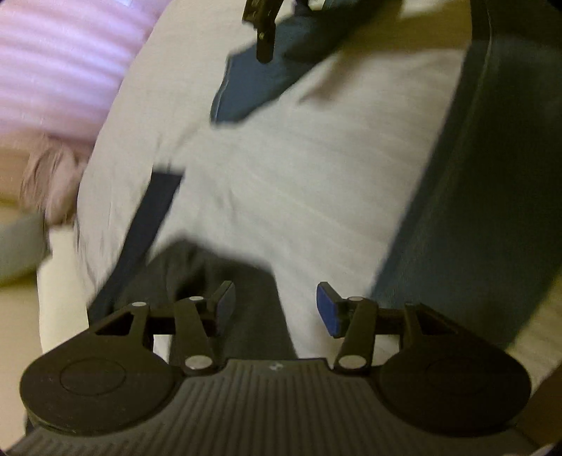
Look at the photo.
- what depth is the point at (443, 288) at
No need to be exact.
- 7 inches
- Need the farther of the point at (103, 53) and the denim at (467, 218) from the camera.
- The point at (103, 53)
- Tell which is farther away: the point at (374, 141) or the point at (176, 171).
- The point at (176, 171)
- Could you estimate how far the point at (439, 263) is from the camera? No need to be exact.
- 7 inches
